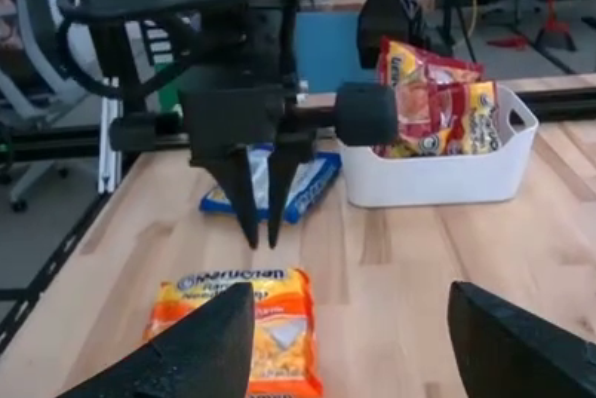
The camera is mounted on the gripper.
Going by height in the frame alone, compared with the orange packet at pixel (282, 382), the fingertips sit higher.
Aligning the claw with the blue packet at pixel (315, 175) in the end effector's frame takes 1.4 cm to the left and 8.3 cm down.
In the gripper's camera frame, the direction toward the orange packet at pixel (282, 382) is down.
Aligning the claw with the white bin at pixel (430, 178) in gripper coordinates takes 10.0 cm to the right and 6.9 cm down.
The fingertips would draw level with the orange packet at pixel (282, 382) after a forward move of 16.0 cm.
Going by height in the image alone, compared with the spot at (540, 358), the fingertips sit higher.
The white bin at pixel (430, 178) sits 38.3 cm from the gripper's fingertips.
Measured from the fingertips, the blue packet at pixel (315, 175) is 43.7 cm away.
